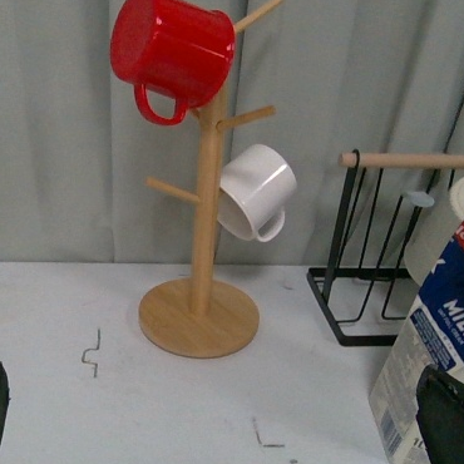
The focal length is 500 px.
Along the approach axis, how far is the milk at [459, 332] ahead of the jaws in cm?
Roughly 18.8 cm
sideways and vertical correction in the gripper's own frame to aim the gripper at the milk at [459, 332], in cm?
Right 19.4 cm / down 13.8 cm
